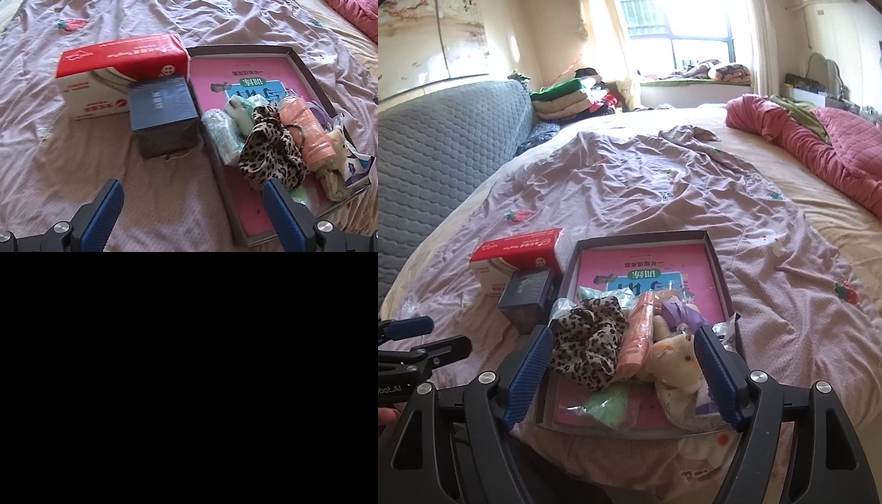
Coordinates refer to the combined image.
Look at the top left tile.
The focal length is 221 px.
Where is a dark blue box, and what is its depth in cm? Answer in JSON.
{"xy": [163, 116], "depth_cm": 24.3}
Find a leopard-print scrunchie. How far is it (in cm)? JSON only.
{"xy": [269, 152], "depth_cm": 21.7}
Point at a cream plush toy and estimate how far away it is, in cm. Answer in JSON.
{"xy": [336, 162], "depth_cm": 23.8}
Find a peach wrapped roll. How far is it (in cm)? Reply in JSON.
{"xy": [309, 131], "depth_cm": 23.8}
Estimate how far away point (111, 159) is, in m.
0.271
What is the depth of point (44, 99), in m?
0.303
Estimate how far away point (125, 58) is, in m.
0.262
